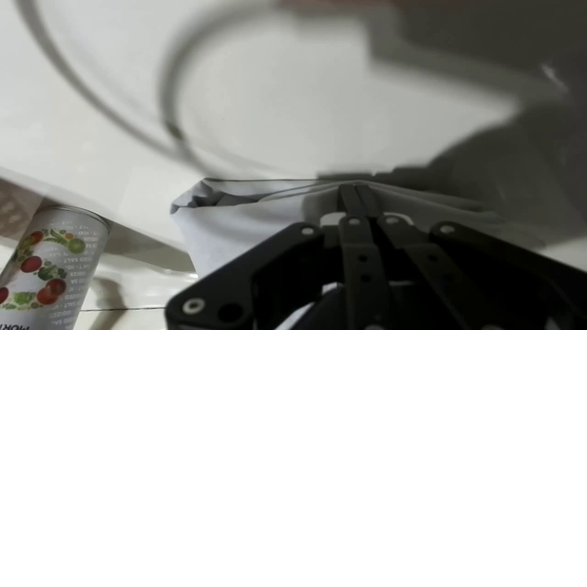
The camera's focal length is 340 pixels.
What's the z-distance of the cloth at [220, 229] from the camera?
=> 0.170 m
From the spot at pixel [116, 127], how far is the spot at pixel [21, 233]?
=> 0.132 m
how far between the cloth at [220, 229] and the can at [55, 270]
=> 0.086 m
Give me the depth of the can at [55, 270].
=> 0.170 m
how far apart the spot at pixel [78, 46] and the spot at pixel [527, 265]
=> 0.160 m
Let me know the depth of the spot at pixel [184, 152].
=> 0.158 m
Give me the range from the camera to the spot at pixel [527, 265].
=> 0.100 m
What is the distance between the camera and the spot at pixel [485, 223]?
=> 0.168 m
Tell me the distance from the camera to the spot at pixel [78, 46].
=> 0.115 m
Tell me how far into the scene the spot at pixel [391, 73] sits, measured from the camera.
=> 0.126 m
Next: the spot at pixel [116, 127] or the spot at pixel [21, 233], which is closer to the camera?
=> The spot at pixel [116, 127]
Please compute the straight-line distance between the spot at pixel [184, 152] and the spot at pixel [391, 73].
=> 0.098 m
